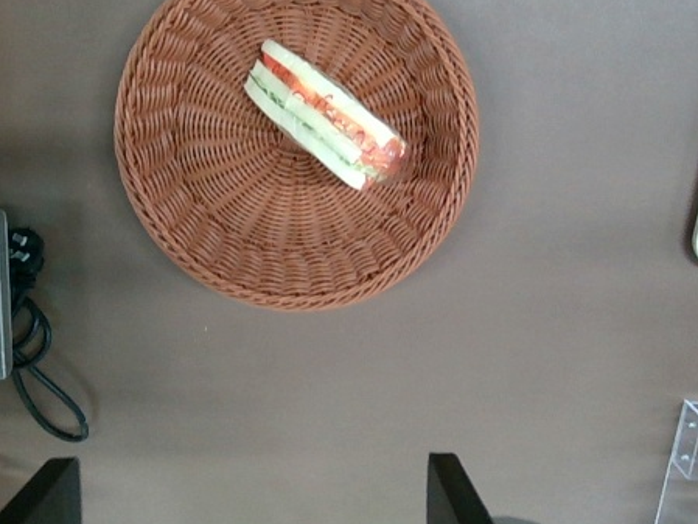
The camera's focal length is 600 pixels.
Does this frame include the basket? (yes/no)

yes

